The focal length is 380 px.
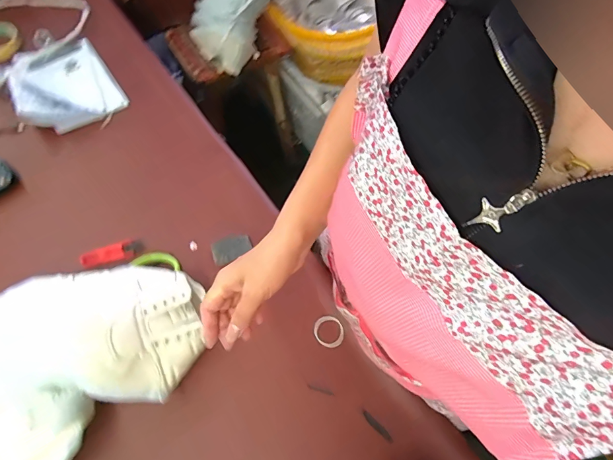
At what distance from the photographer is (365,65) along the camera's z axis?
0.866ft

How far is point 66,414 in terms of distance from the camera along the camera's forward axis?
0.485m

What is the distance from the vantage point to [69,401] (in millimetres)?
491

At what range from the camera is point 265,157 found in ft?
4.967

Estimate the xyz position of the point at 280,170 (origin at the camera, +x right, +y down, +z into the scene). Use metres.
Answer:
(-0.104, -0.237, 1.536)

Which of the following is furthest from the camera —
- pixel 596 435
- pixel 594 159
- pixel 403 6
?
pixel 403 6

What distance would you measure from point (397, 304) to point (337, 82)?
3.722 feet

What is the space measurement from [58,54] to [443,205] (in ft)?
3.014

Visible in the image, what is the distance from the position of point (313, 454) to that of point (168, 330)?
0.311 metres

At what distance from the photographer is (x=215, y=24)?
1040mm

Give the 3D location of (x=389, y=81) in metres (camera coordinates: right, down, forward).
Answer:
(0.055, -0.098, 0.254)

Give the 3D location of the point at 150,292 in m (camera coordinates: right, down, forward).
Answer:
(-0.218, 0.087, 0.536)

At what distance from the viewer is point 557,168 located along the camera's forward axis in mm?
187

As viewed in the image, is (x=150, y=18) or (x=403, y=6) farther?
(x=150, y=18)

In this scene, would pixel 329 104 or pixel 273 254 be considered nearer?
pixel 273 254

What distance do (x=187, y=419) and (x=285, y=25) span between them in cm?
112.0

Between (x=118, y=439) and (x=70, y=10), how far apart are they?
0.915 meters

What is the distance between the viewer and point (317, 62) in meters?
1.217

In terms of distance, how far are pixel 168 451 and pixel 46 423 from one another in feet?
0.694

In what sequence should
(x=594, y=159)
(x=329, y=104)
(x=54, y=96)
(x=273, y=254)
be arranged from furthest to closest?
(x=329, y=104)
(x=54, y=96)
(x=273, y=254)
(x=594, y=159)

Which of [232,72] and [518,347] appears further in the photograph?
[232,72]

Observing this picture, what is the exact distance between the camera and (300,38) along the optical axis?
3.833ft

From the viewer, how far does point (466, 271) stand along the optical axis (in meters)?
0.224
